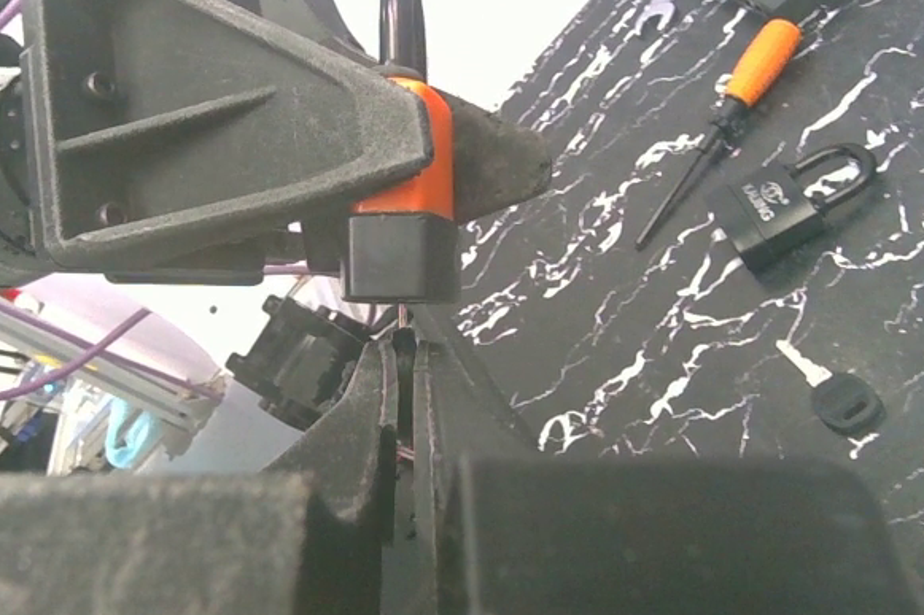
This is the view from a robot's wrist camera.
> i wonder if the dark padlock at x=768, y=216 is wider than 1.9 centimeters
yes
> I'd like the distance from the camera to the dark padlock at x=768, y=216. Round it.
It's about 39 centimeters away.
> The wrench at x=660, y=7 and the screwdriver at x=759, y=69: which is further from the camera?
Farther: the wrench
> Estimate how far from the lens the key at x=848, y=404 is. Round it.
Looks like 33 centimeters.
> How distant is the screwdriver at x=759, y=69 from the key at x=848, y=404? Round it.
~24 centimeters
